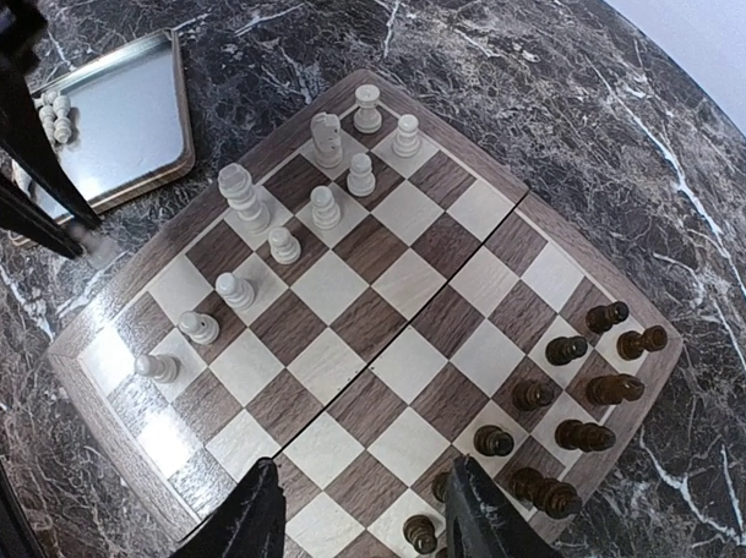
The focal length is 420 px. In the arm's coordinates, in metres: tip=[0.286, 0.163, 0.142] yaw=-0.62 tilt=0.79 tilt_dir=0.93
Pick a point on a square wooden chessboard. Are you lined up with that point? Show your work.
Square wooden chessboard: pixel (381, 346)
Where the gripper would land if lowered straight down: (362, 443)
Error right in the picture ≈ 0.010 m
Error up in the picture ≈ 0.049 m
Picture right, in the arm's axes = (cos(yaw), sin(yaw)) = (cos(-0.62), sin(-0.62)) = (0.814, -0.581)
Picture up, in the arm's axes = (-sin(yaw), cos(yaw)) = (0.581, 0.814)
Move = error right · picture right + error up · picture up = 0.010 · (0.814, -0.581) + 0.049 · (0.581, 0.814) = (0.037, 0.034) m
Goal = tip + move = (0.286, 0.163) + (0.037, 0.034) = (0.323, 0.197) m
Length of the move = √(0.037² + 0.034²) = 0.050 m
Lined up (within 0.02 m)? 0.050 ≥ 0.02, so no
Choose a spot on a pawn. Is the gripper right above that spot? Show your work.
Pawn: pixel (406, 147)
Where the gripper would land if lowered straight down: (362, 443)
Error right in the picture ≈ 0.026 m
Error up in the picture ≈ 0.163 m
Picture right, in the arm's axes = (cos(yaw), sin(yaw)) = (cos(-0.62), sin(-0.62)) = (0.814, -0.581)
Picture up, in the arm's axes = (-sin(yaw), cos(yaw)) = (0.581, 0.814)
Move = error right · picture right + error up · picture up = 0.026 · (0.814, -0.581) + 0.163 · (0.581, 0.814) = (0.116, 0.118) m
Goal = tip + move = (0.286, 0.163) + (0.116, 0.118) = (0.402, 0.281) m
Length of the move = √(0.116² + 0.118²) = 0.165 m
Lined up (within 0.02 m)? 0.165 ≥ 0.02, so no
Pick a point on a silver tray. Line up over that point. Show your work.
Silver tray: pixel (131, 147)
Where the gripper would land if lowered straight down: (362, 443)
Error right in the picture ≈ -0.178 m
Error up in the picture ≈ 0.197 m
Picture right, in the arm's axes = (cos(yaw), sin(yaw)) = (cos(-0.62), sin(-0.62)) = (0.814, -0.581)
Picture up, in the arm's axes = (-sin(yaw), cos(yaw)) = (0.581, 0.814)
Move = error right · picture right + error up · picture up = -0.178 · (0.814, -0.581) + 0.197 · (0.581, 0.814) = (-0.030, 0.264) m
Goal = tip + move = (0.286, 0.163) + (-0.030, 0.264) = (0.256, 0.427) m
Length of the move = √((-0.030)² + 0.264²) = 0.266 m
Lined up already (within 0.02 m)? 0.266 ≥ 0.02, so no
